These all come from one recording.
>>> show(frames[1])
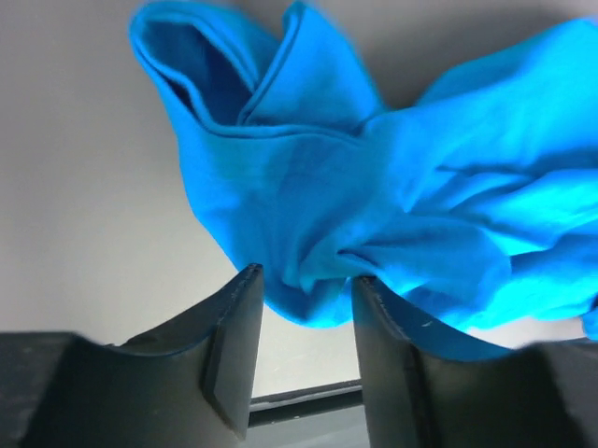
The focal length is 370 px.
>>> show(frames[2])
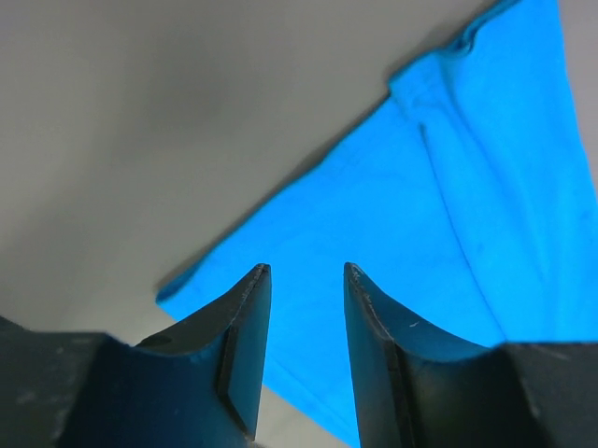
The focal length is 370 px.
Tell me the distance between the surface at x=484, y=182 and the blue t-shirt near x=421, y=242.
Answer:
Taking depth into account, the surface at x=484, y=182 and the blue t-shirt near x=421, y=242 are 6.5cm apart.
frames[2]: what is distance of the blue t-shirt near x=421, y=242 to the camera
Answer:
The scene depth at the blue t-shirt near x=421, y=242 is 28.3cm.
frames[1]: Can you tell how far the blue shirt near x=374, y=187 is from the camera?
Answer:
The image puts the blue shirt near x=374, y=187 at a depth of 15.3cm.
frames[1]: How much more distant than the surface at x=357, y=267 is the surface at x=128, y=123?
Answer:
The depth of the surface at x=128, y=123 exceeds that of the surface at x=357, y=267 by 2.2cm.
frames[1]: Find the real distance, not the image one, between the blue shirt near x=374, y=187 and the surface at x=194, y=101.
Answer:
A string stretched from the blue shirt near x=374, y=187 to the surface at x=194, y=101 would measure 7.9cm.
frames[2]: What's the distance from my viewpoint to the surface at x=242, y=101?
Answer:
Looking through the camera, the surface at x=242, y=101 is about 20.3cm away.
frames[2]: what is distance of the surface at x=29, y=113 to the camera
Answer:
The z-distance from the camera to the surface at x=29, y=113 is 17.4cm.
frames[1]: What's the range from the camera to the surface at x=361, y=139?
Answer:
The distance between the lens and the surface at x=361, y=139 is 15.6cm.
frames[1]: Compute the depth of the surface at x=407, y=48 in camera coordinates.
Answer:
Measured from the camera, the surface at x=407, y=48 is 17.9cm away.
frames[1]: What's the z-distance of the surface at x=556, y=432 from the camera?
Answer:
The surface at x=556, y=432 is at a depth of 3.0cm.
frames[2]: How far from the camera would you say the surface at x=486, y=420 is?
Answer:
The estimated depth of the surface at x=486, y=420 from the camera is 3.6cm.
